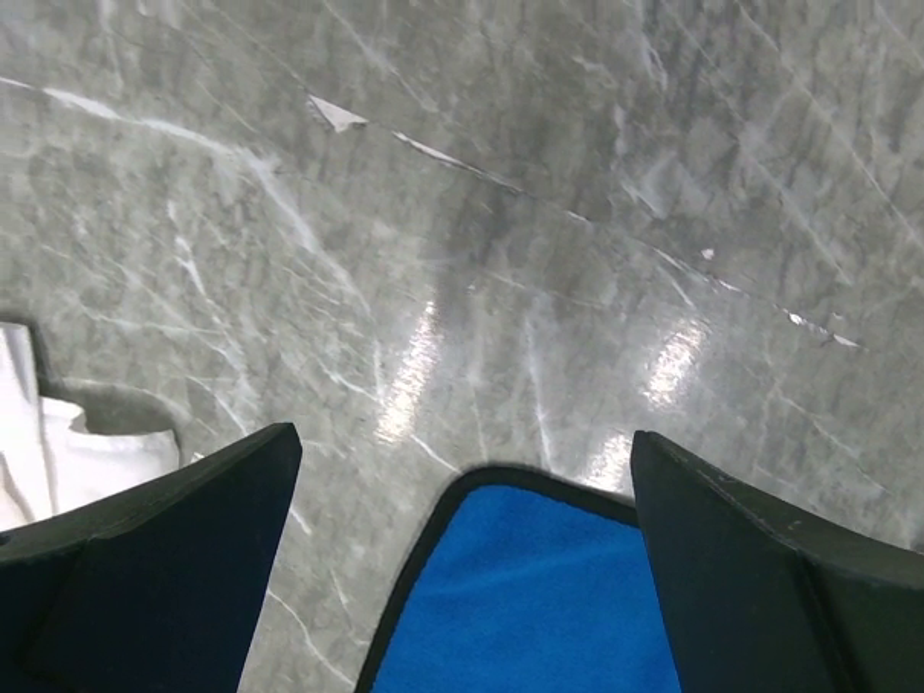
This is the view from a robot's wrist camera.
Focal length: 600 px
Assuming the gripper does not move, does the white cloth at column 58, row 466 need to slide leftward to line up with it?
No
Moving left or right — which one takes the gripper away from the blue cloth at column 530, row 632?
Left
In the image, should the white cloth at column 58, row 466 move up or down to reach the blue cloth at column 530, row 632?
Down
